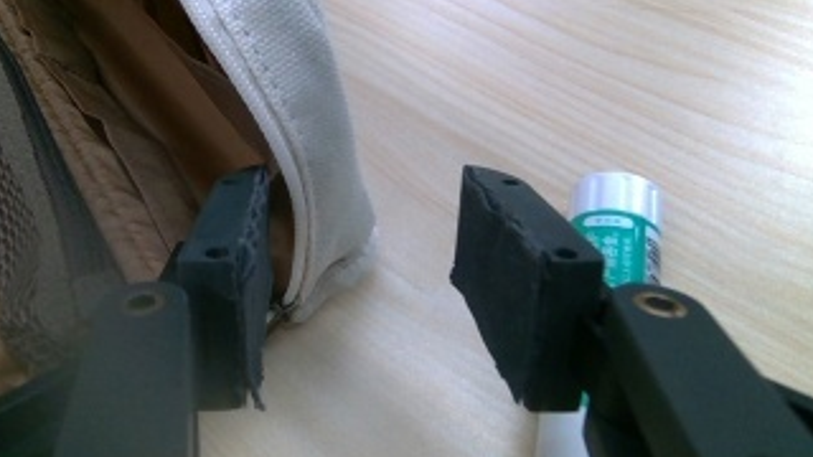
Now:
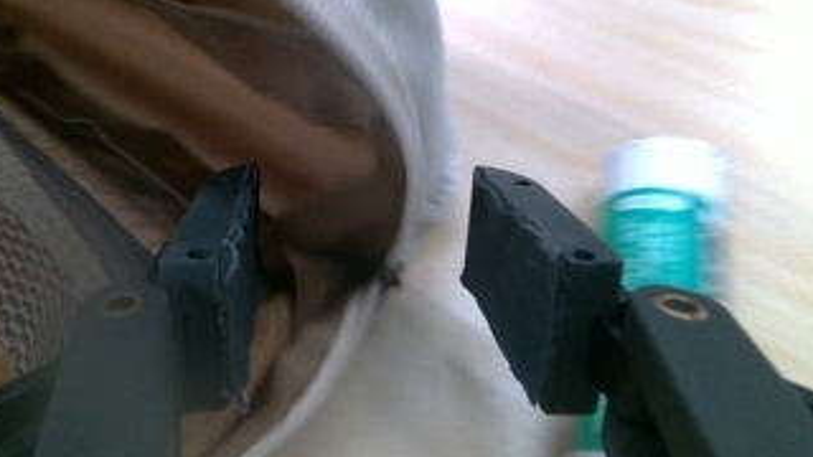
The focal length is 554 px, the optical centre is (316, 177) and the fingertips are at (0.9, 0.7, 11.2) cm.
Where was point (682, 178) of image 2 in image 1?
[628, 205]
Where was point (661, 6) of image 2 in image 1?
[623, 65]
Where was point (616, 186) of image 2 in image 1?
[578, 209]
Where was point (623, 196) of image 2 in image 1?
[584, 216]
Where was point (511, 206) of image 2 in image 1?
[497, 206]
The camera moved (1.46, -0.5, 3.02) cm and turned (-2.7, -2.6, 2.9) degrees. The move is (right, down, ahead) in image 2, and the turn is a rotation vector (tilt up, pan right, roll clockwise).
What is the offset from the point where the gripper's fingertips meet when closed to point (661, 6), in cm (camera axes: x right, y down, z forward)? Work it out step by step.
Same point in image 1: (623, 65)
Lens distortion: small
Corrected for the turn = (623, 65) rotated by (2.7, 2.6, -2.9) degrees = (654, 17)
Disparity in y = 17 - 6 = 11 px
Pixels from centre = 17 - 177 = -160 px
Depth = (focal length · move down - pixels from centre · move ahead) / disparity = (554 · (-0.5) - (-160) · 3.02) / 11 = (-277 - (-483.2)) / 11 = 206.2 / 11 = 18.7 cm
Right of the camera ≈ 11.8 cm
Down from the camera ≈ -5.8 cm
Offset = (right, down, depth) - fingertips = (11.8, -5.8, 18.7) - (0.9, 0.7, 11.2) = (10.9, -6.5, 7.5) cm
Would the fingertips close on that exact spot? no
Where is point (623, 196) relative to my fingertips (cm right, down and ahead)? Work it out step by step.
Same point in image 1: (584, 216)
Lens distortion: small
Corrected for the turn = (584, 216) rotated by (2.7, 2.6, -2.9) degrees = (616, 176)
Disparity in y = 176 - 196 = -20 px
Pixels from centre = 176 - 177 = -1 px
Depth = (focal length · move down - pixels from centre · move ahead) / disparity = (554 · (-0.5) - (-1) · 3.02) / (-20) = (-277 - (-3.02)) / (-20) = -273.98 / (-20) = 13.7 cm
Right of the camera = (x - centre x) · depth / focal length = (623 - 316) · 13.7 / 554 = 7.6 cm
Down from the camera = (y - centre y) · depth / focal length = (196 - 177) · 13.7 / 554 = 0.5 cm
Offset = (right, down, depth) - fingertips = (7.6, 0.5, 13.7) - (0.9, 0.7, 11.2) = (6.7, -0.2, 2.5) cm
Would the fingertips close on that exact spot? no
